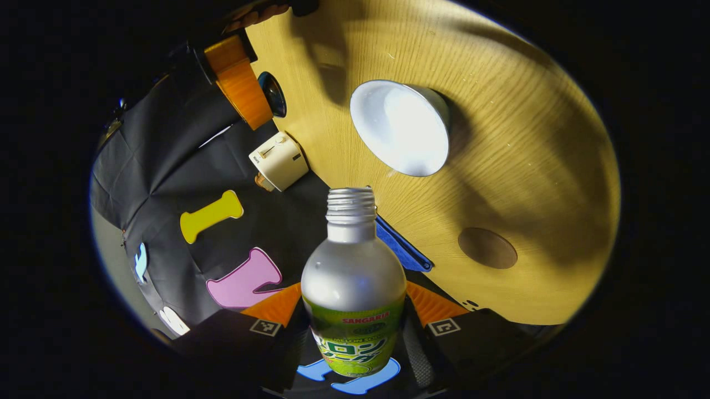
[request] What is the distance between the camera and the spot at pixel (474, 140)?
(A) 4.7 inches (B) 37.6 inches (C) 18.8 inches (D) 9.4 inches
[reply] A
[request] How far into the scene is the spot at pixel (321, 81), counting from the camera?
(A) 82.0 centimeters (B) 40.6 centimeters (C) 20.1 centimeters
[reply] C
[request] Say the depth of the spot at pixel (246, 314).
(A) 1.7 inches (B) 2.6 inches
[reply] B
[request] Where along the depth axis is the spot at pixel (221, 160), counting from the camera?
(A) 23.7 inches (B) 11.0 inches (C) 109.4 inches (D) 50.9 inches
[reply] A
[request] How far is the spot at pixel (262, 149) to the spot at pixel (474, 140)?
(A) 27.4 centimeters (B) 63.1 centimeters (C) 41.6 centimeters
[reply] B
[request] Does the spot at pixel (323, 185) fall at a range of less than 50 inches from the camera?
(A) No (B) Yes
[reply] B
